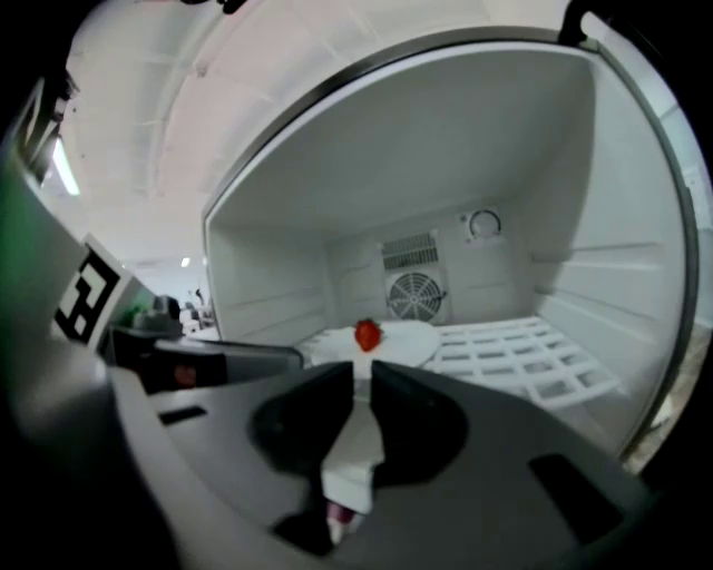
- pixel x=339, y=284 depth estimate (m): 0.325
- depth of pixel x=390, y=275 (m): 0.274
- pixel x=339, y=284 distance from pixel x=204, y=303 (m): 3.277
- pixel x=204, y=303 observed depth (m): 2.260
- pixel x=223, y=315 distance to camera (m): 0.167
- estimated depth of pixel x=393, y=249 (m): 0.267
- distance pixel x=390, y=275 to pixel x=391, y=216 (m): 0.094
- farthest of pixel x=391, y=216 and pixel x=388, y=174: pixel x=391, y=216
